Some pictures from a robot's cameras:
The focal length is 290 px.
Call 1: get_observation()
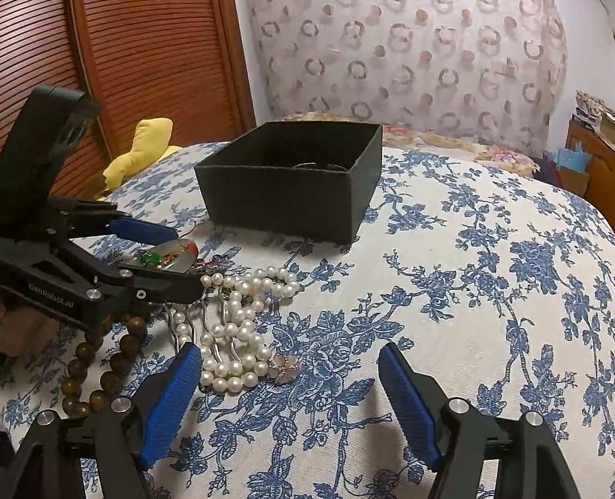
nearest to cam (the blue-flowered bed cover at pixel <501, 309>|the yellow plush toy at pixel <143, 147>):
The blue-flowered bed cover.
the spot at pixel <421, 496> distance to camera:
8 cm.
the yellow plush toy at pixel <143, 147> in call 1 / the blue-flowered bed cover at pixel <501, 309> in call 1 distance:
74 cm.
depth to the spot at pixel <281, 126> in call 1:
29 cm.
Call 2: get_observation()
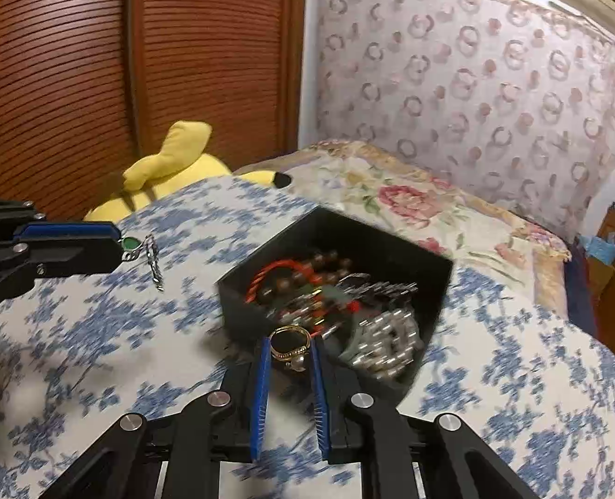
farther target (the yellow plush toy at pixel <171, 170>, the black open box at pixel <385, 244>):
The yellow plush toy.
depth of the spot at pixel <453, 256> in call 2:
79 cm.
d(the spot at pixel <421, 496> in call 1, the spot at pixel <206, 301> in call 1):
16 cm.
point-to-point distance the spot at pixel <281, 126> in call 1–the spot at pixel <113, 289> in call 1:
24 cm.
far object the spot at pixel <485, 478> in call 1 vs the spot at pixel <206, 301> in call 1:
The spot at pixel <206, 301> in call 1.
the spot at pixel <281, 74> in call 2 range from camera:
111 cm.
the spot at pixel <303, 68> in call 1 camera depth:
187 cm.
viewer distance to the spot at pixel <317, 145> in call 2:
135 cm.
